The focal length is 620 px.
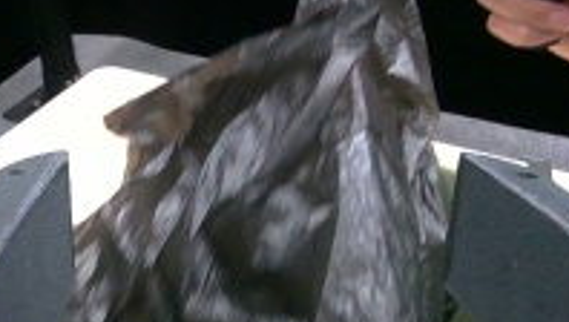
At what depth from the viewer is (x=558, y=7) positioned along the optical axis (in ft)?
1.18

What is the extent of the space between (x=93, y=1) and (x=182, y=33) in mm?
245

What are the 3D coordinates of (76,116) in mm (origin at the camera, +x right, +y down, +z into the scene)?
(-234, -50, 673)

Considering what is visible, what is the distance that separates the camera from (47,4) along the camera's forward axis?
146.5 cm

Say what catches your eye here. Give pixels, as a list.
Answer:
- crumpled dark plastic bag [274,240]

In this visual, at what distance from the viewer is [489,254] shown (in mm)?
95

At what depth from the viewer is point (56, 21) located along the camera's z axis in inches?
59.53

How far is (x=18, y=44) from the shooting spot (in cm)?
157.8

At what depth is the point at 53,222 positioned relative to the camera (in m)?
0.09

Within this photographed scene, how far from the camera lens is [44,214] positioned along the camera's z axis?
0.08 metres

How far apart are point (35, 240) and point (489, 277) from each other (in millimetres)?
65

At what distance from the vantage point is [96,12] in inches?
52.19

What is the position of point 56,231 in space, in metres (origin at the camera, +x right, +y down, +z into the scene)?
(-0.033, 0.010, 0.086)
